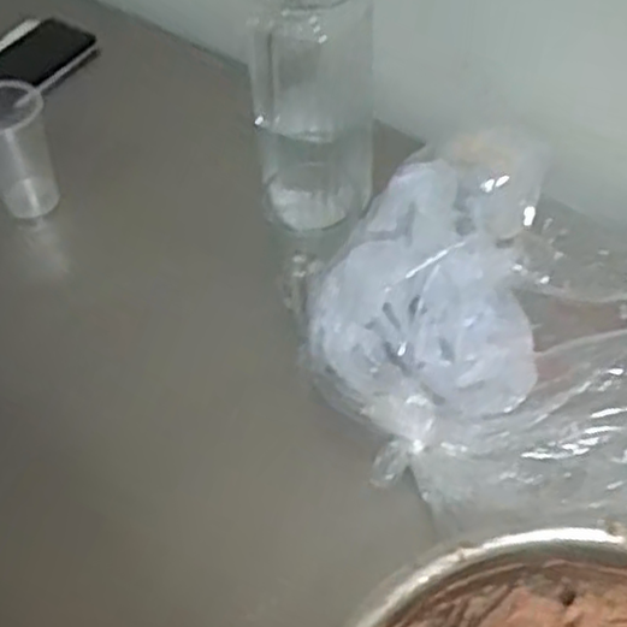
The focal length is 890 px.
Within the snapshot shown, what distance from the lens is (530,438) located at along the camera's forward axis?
60.4 cm

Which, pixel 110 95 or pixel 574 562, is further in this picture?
pixel 110 95

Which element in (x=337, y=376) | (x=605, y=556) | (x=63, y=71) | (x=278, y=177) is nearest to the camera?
(x=605, y=556)

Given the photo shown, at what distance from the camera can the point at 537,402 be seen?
0.607m

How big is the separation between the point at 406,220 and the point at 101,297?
620 mm

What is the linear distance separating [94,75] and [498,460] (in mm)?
676

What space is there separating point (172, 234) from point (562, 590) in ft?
2.637

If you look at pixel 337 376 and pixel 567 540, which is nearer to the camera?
pixel 567 540

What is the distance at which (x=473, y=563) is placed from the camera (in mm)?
465

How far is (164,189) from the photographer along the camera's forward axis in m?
1.167

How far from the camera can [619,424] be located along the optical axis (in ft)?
2.008

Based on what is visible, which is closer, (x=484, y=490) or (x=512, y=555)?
(x=512, y=555)

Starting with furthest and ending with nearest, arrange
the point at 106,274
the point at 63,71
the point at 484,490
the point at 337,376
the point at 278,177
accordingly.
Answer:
the point at 106,274
the point at 63,71
the point at 278,177
the point at 337,376
the point at 484,490

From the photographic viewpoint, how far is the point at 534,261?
63.9 cm

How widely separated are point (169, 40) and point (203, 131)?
0.147 meters

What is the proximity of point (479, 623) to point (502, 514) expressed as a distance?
0.283ft

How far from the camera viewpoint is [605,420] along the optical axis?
0.612 metres

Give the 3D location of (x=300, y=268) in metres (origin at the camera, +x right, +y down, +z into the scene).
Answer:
(-0.010, -0.033, 0.654)

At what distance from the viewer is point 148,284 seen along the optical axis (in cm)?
118.4

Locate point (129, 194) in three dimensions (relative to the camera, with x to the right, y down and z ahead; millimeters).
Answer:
(-230, -149, 1125)

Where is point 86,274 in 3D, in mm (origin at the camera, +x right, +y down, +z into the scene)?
(-292, -50, 1160)

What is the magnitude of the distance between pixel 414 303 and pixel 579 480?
6.68 inches

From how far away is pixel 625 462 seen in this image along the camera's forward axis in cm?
60.7
